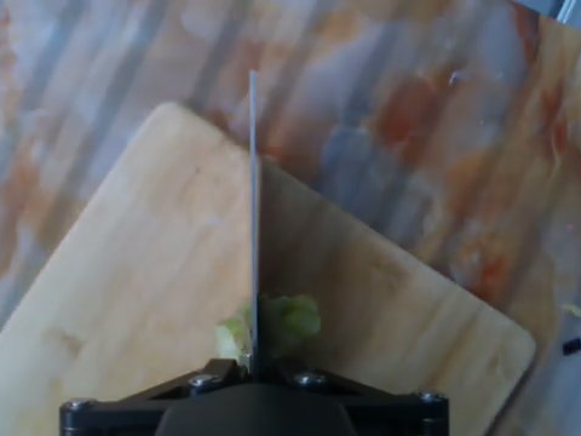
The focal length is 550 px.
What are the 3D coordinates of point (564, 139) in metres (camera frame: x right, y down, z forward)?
(0.151, -0.043, 0.310)

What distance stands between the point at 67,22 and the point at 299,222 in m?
0.16

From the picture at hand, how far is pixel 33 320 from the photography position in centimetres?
27.0

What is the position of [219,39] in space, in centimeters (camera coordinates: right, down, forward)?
(-3.8, -9.7, 29.4)

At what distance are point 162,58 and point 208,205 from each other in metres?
0.09

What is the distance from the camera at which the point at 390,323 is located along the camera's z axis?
0.29 meters

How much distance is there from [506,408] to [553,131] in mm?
155

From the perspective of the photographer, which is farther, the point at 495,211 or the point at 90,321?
the point at 495,211

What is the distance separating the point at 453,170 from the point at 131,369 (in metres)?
0.20

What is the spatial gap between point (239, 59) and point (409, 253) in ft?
0.45

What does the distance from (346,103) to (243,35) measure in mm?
67

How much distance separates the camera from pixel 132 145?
0.27 meters

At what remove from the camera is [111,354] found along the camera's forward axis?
0.896 ft

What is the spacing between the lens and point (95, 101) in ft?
0.95

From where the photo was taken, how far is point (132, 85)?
0.953 feet

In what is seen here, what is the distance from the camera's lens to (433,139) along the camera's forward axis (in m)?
0.30

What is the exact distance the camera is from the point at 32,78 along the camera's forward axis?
0.938ft

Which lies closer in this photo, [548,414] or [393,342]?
[393,342]

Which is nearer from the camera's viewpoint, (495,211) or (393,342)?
(393,342)

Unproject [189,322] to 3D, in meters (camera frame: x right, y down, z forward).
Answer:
(-0.051, 0.053, 0.276)

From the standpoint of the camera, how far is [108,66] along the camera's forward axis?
28.9 centimetres
